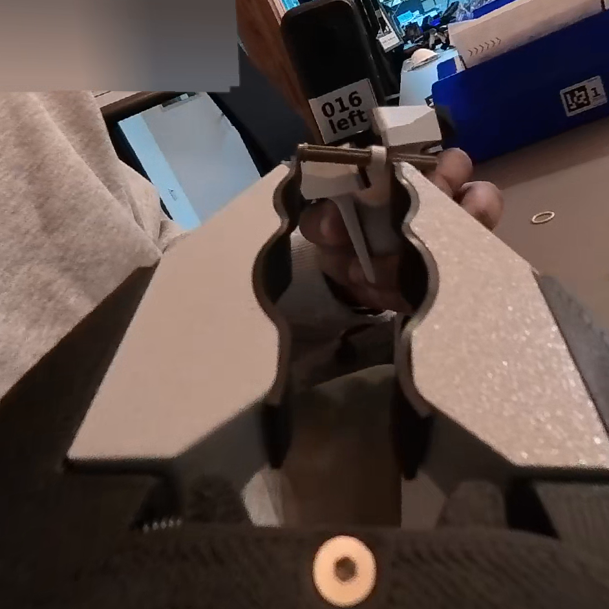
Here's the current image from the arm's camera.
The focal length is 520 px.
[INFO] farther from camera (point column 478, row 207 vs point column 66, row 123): Point column 66, row 123
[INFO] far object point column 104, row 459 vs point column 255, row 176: Point column 255, row 176
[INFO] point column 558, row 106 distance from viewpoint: 48.6 cm
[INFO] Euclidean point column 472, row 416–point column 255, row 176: 498.0 cm
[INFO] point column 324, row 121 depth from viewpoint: 29.6 cm
